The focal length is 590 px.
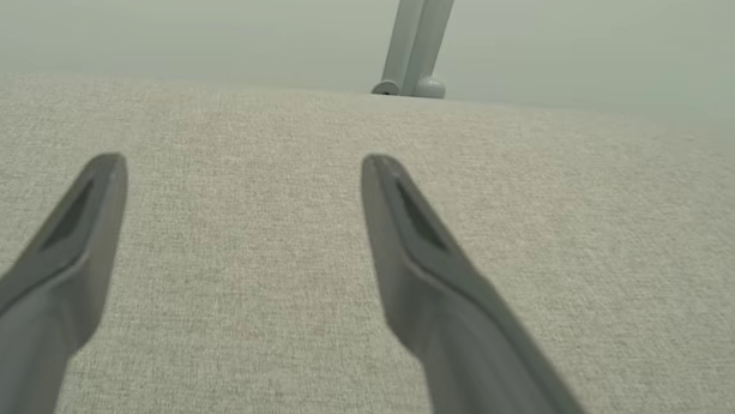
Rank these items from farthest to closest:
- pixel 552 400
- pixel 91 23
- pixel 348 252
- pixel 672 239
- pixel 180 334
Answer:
pixel 91 23 > pixel 672 239 > pixel 348 252 > pixel 180 334 > pixel 552 400

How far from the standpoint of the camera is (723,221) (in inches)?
14.86

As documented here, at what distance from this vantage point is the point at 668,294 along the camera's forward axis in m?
0.309

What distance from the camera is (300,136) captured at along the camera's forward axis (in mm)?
348

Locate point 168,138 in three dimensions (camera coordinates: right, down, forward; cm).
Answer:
(-11.1, -3.8, 31.7)

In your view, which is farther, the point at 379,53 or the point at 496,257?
the point at 379,53

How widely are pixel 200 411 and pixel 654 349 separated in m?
0.187

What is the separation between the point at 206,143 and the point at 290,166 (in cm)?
5.0

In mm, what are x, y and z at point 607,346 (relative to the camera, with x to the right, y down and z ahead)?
(95, 55, 273)

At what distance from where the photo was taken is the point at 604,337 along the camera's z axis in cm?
27.7

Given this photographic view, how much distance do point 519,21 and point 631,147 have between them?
33.8cm

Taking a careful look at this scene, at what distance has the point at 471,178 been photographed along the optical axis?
1.158 ft

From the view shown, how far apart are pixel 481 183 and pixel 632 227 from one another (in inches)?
3.04

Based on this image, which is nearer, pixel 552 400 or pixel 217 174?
pixel 552 400

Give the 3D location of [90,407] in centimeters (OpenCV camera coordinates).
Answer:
(-9.2, 6.8, 18.9)

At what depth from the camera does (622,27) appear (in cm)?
75.1

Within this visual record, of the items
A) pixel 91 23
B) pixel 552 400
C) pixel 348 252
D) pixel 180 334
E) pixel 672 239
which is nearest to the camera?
pixel 552 400

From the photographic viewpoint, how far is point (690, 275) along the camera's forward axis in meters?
0.326

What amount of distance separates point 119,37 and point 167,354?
0.525 m

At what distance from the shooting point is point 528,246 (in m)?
0.314

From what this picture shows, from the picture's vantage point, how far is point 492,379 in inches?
3.06

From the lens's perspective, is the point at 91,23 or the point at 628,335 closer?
the point at 628,335

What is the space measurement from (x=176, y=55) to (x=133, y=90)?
32.8cm
